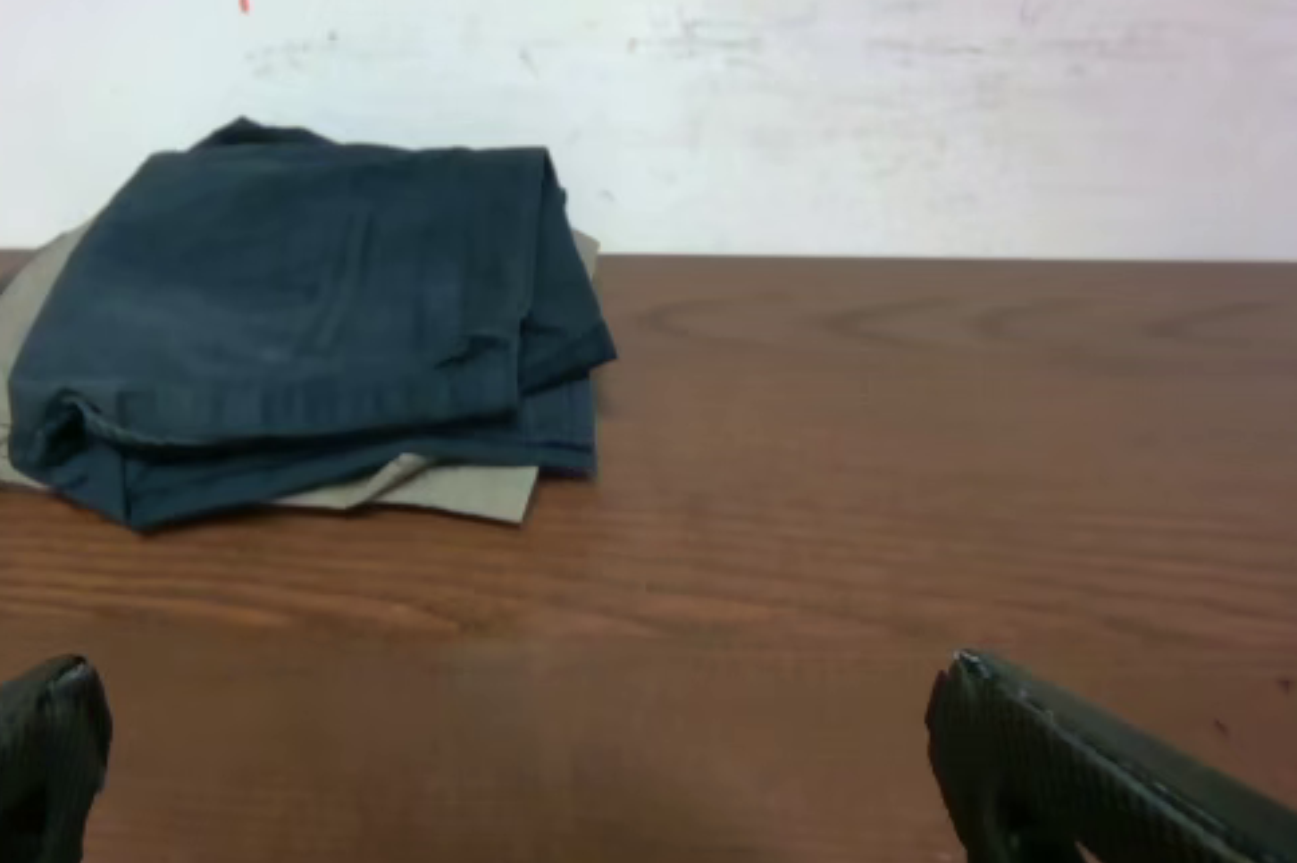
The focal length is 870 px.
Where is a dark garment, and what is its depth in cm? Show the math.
Pixel: (322, 309)
Opposite edges: (24, 346), (585, 274)
Size in pixels = √((585 - 24)² + (346 - 274)²) = 566 px
Physical size ≈ 25.2 cm
Depth = focal length · physical size / size in pixels = 870 · 25.2 / 566 = 38.7 cm
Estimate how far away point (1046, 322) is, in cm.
52.1
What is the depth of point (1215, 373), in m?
0.469
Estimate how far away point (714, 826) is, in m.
0.253
